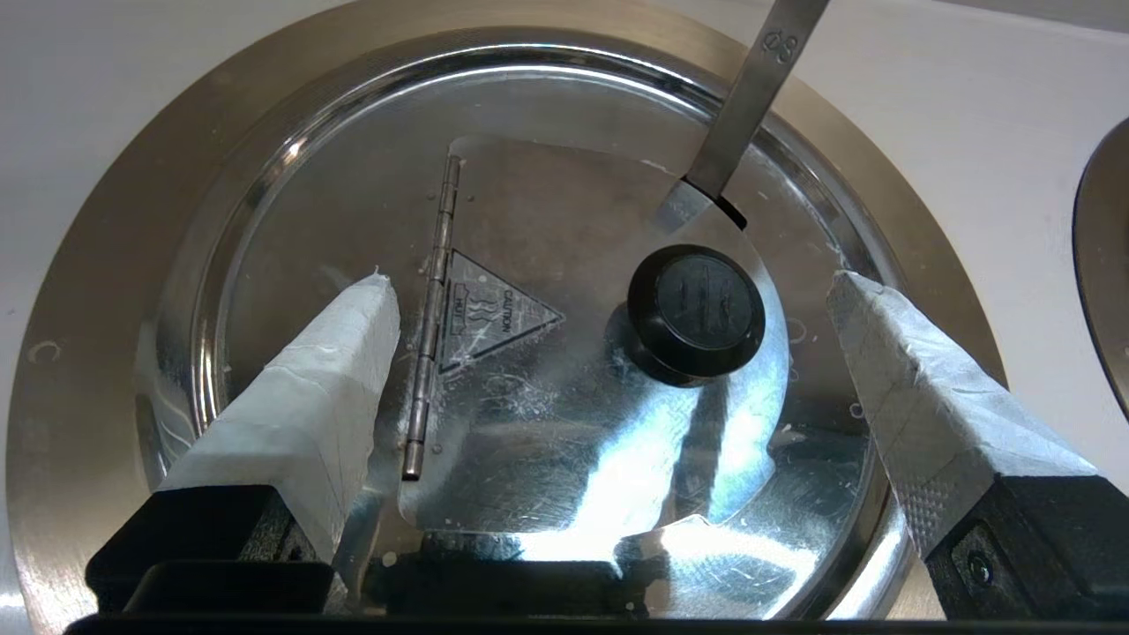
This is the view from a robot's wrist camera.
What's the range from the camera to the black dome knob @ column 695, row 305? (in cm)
approx. 17.4 cm
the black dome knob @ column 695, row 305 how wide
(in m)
approx. 0.042 m
